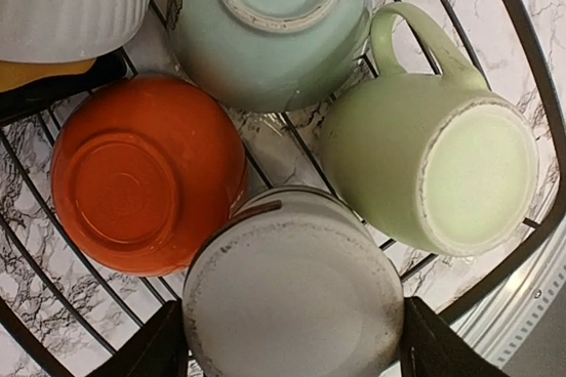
The end effector reaches the orange cup @ (150, 167) with its fingertips after moving six centimetres left, two centimetres up and six centimetres forward.
For the jaws to reach the yellow plate @ (3, 73), they need to travel nine centimetres left, seven centimetres up and two centimetres forward.
In the pointing direction, the distance still to close between the jaws and the pale green mug @ (430, 155) is three centimetres.
Aligning the TCP with the pale green mug @ (430, 155) requires a shift to the right.
